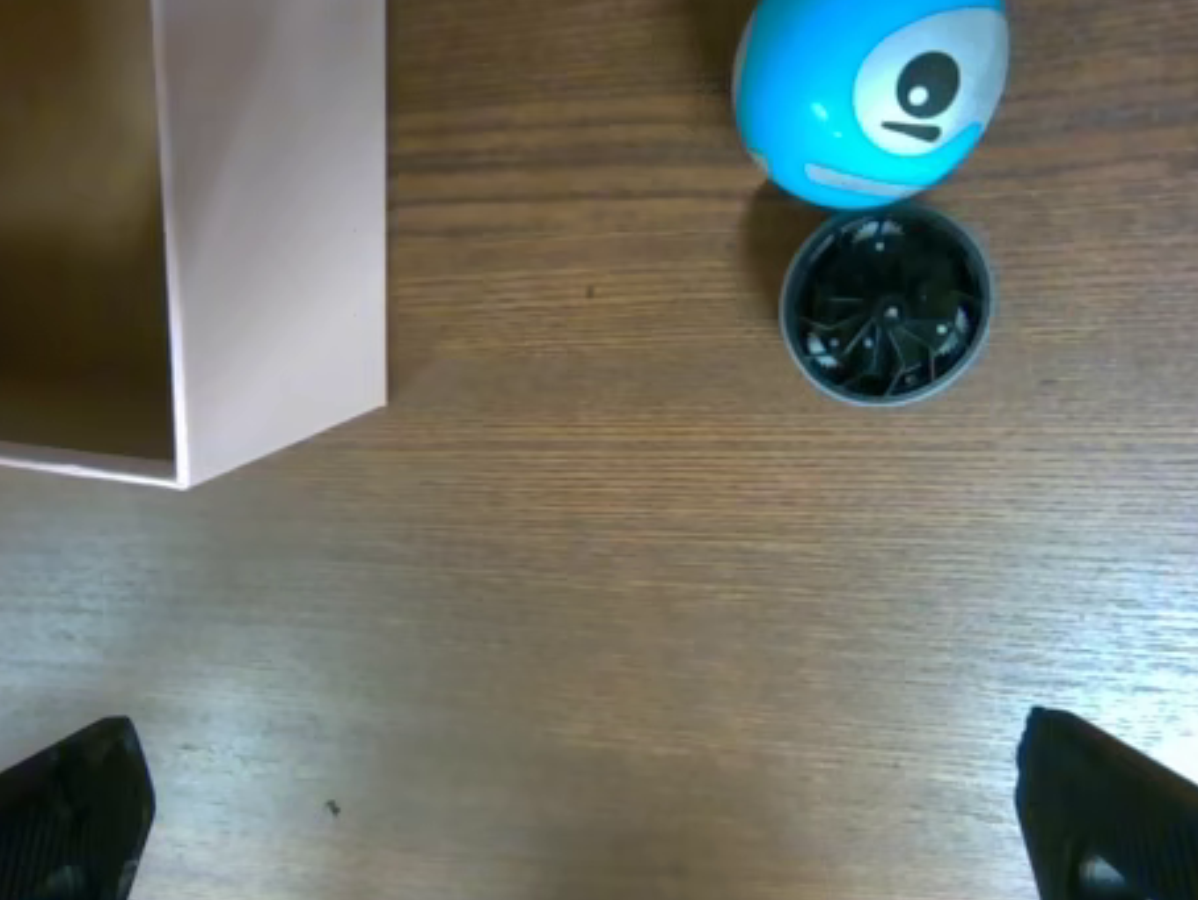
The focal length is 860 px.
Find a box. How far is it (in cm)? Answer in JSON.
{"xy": [54, 164], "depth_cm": 29.5}
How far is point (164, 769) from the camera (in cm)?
35.1
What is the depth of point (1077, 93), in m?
0.219
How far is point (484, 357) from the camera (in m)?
0.274
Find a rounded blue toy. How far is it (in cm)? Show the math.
Location: (869, 80)
Edges: (734, 93), (1001, 93)
Size in pixels = 1001 - 734 = 267 px
True size: about 5.7 cm
Depth = focal length * true size / size in pixels = 860 * 5.7 / 267 = 18.4 cm
